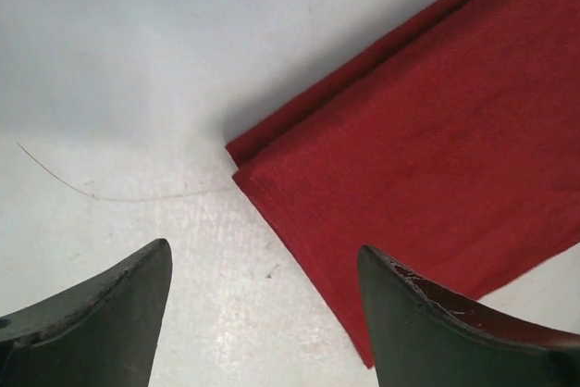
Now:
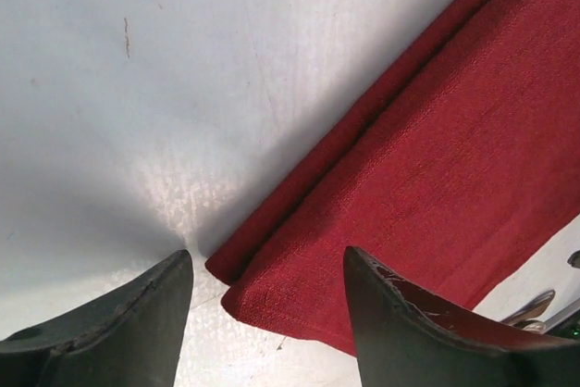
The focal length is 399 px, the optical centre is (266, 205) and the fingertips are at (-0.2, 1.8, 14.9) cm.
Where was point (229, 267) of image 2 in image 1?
[246, 149]
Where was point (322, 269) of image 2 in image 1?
[323, 189]
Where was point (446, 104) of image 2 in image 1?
[455, 63]
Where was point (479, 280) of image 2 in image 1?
[472, 281]
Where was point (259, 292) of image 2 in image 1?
[266, 176]
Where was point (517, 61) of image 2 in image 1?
[526, 52]
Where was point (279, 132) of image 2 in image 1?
[312, 45]
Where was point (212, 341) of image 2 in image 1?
[211, 237]
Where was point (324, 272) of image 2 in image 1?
[325, 193]
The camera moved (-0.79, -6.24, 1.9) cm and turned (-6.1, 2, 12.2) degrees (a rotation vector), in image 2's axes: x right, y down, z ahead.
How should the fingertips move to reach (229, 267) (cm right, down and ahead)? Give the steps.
Match in image 1: (246, 149)
Lens distortion: small
With the camera's turn undone = (246, 149) rotated by (6.1, -2, -12.2) degrees = (215, 112)
Disparity in y = 112 - 267 = -155 px
Pixels from centre = 112 - 205 = -93 px
Depth = (focal length * move down - pixels from centre * move ahead) / disparity = (399 * (-6.24) - (-93) * 1.9) / (-155) = (-2489.76 - (-176.7)) / (-155) = -2313.06 / (-155) = 14.9 cm
Right of the camera = (x - centre x) * depth / focal length = (229 - 266) * 14.9 / 399 = -1.4 cm
Down from the camera = (y - centre y) * depth / focal length = (267 - 205) * 14.9 / 399 = 2.3 cm
From the fingertips = (right, down, depth) - fingertips = (-1.4, 2.3, 14.9) - (-0.2, 1.8, 14.9) = (-1.2, 0.5, 0.0) cm
If I closed now, would that point be between the fingertips? yes
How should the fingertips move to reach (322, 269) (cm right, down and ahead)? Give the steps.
Match in image 1: (323, 189)
Lens distortion: small
With the camera's turn undone = (323, 189) rotated by (6.1, -2, -12.2) degrees = (300, 136)
Disparity in y = 136 - 269 = -133 px
Pixels from centre = 136 - 205 = -69 px
Depth = (focal length * move down - pixels from centre * move ahead) / disparity = (399 * (-6.24) - (-69) * 1.9) / (-133) = (-2489.76 - (-131.1)) / (-133) = -2358.66 / (-133) = 17.7 cm
Right of the camera = (x - centre x) * depth / focal length = (322 - 266) * 17.7 / 399 = 2.5 cm
Down from the camera = (y - centre y) * depth / focal length = (269 - 205) * 17.7 / 399 = 2.8 cm
From the fingertips = (right, down, depth) - fingertips = (2.5, 2.8, 17.7) - (-0.2, 1.8, 14.9) = (2.7, 1.0, 2.8) cm
If I closed now, would that point be between the fingertips? no
